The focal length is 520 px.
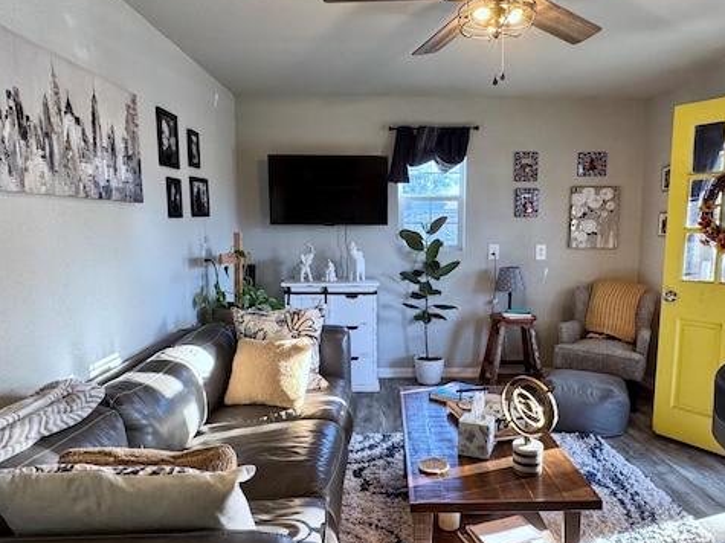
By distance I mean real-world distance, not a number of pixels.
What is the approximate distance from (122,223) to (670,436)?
3315 millimetres

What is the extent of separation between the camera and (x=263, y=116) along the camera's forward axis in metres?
4.50

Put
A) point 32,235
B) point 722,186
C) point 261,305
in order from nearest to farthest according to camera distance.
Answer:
point 32,235, point 722,186, point 261,305

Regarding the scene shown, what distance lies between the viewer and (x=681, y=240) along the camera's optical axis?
3091 millimetres

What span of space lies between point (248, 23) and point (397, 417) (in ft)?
8.41

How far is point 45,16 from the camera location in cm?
200

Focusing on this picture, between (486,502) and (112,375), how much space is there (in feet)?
5.31

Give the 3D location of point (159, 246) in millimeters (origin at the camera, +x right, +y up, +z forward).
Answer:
(-1105, 133, 2937)

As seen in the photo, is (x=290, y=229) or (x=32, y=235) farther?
(x=290, y=229)

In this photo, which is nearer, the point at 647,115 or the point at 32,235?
the point at 32,235

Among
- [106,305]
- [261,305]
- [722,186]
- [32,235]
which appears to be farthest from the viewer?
[261,305]

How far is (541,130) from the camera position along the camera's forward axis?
4.44 meters

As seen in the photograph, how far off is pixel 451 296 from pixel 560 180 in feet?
4.50

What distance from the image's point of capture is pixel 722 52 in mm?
3177

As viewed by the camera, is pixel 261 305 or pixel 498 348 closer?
pixel 261 305

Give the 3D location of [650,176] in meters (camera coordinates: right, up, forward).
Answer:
(2.42, 0.79, 4.30)

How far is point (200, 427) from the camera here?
2.30 m

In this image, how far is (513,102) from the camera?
4430mm

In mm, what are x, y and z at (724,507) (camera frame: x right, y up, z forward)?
(1690, -1101, 2312)

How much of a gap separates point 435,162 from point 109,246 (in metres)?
2.82

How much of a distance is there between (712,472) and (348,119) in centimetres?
355

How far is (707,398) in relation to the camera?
2.93 m

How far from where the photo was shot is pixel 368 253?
14.9 feet
